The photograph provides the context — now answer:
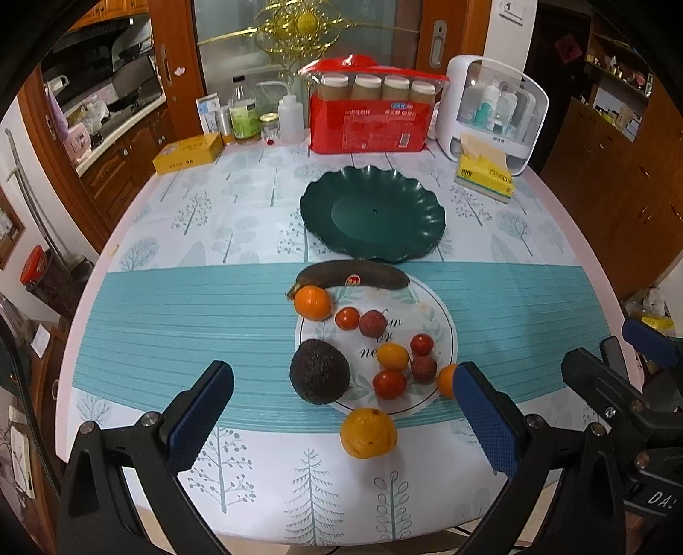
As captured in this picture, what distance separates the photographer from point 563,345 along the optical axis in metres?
0.303

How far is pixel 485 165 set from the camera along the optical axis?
0.459 meters

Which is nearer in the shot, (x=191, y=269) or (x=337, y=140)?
(x=191, y=269)

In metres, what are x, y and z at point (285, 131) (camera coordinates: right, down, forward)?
(-0.137, -0.396, 0.563)

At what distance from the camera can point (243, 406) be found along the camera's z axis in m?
0.262

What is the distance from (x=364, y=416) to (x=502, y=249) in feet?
1.235

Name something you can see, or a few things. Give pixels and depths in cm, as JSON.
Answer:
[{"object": "desk", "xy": [171, 325], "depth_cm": 31.2}, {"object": "green plate", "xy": [372, 214], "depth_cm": 42.7}, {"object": "fruits", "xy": [391, 357], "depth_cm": 27.5}]

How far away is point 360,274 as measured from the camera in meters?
0.332

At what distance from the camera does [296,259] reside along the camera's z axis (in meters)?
0.378

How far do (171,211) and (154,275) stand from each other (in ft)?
0.550

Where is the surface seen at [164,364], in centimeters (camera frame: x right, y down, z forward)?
(-23.2, 9.9, 28.0)

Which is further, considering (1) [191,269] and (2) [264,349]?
(1) [191,269]

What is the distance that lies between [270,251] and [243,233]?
66mm

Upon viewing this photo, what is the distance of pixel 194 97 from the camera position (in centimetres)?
51.6

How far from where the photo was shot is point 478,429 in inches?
3.16

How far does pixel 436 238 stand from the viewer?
375 mm

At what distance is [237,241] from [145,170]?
1577 mm

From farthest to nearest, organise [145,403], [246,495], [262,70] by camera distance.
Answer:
[262,70] → [145,403] → [246,495]
